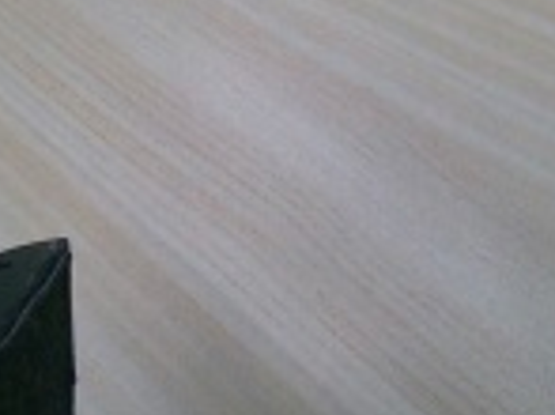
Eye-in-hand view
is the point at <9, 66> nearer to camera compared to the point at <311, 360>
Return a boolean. False
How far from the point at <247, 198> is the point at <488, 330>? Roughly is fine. 2 in
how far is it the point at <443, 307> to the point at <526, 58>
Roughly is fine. 2 in
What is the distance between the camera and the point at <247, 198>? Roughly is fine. 6 in
